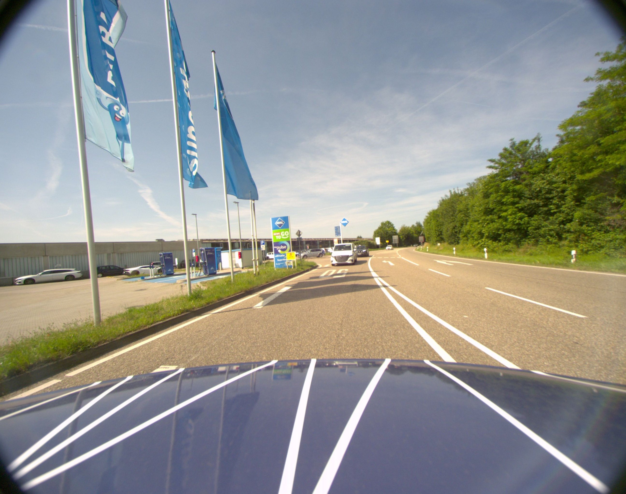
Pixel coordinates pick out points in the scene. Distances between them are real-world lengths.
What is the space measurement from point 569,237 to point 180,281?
91.1 feet

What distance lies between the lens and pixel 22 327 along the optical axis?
6.79 meters

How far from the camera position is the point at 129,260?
32313mm

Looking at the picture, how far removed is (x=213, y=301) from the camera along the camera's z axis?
6.42 m

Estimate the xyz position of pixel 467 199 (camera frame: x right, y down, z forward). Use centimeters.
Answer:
(2231, -733, 3202)

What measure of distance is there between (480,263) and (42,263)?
150 feet

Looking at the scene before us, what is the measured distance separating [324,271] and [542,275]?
36.9 feet

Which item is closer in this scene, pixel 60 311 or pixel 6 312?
pixel 60 311

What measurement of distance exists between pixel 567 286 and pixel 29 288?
36.5 meters

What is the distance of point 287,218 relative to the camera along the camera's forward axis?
15.5 metres

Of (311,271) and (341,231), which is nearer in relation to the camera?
(311,271)

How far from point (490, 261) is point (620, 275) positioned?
28.6ft

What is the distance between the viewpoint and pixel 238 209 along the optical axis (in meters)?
20.1

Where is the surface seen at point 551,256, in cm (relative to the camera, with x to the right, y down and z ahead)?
(1687, 51, 1567)

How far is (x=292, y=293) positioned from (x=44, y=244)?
35619 mm

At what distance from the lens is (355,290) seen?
8.20m

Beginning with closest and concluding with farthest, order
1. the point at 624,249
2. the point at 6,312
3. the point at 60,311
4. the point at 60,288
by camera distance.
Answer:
the point at 60,311, the point at 6,312, the point at 624,249, the point at 60,288

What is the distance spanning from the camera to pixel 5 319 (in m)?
8.37

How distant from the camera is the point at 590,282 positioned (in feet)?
27.5

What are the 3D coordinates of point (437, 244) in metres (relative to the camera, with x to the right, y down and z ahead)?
(27.76, -1.17, 49.70)

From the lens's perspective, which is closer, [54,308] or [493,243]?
[54,308]

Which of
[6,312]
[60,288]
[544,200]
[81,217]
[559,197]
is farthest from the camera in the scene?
[60,288]

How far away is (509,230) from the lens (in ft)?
69.4
